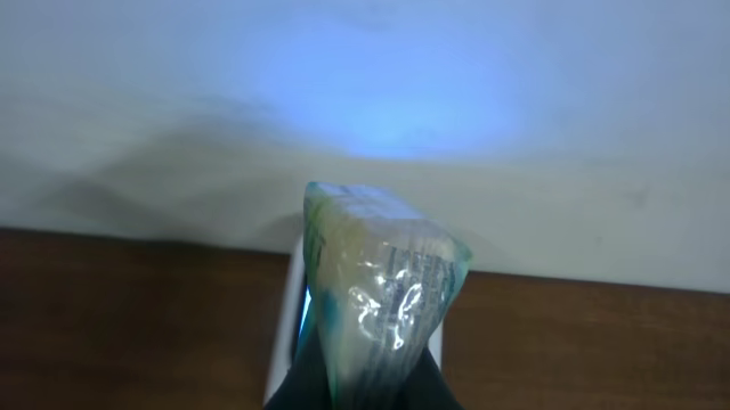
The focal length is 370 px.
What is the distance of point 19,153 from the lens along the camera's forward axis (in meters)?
0.273

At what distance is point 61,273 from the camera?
30.8 centimetres

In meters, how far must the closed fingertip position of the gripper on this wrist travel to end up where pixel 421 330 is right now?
0.035

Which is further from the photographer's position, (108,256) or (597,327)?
(108,256)

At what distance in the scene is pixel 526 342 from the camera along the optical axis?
27.4 centimetres

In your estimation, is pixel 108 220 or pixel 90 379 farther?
pixel 108 220

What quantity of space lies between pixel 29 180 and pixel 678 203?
0.477m

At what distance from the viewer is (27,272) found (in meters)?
0.308

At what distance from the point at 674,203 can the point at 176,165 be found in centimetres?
33.8

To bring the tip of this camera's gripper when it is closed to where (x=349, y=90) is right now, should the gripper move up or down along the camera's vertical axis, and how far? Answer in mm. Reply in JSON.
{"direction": "up", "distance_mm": 97}

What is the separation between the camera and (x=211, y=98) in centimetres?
21.8

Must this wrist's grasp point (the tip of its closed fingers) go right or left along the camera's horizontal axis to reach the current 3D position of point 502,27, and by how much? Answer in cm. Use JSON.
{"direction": "right", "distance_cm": 6.6}

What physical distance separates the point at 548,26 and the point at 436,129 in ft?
0.243

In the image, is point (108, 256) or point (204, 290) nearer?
point (204, 290)

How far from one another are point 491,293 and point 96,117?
31.3 cm

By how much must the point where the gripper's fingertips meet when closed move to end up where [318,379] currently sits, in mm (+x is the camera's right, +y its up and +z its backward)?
(-7, 4, 31)

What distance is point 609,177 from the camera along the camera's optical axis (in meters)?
0.227

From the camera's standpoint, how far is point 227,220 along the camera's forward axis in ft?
0.999

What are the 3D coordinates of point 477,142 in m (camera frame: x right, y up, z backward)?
(0.069, 0.036, -0.221)

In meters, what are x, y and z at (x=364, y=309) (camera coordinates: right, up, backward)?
(0.000, -0.018, -0.063)

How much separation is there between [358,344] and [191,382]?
243 mm

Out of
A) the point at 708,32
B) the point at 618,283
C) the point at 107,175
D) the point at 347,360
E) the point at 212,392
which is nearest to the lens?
the point at 347,360

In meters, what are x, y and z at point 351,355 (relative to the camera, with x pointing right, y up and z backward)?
(-0.002, -0.026, -0.063)

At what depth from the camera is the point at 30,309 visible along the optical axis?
28.6 centimetres

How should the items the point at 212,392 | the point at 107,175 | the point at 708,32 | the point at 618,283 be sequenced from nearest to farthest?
the point at 708,32 < the point at 212,392 < the point at 107,175 < the point at 618,283

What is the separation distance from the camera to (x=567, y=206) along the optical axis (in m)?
0.251
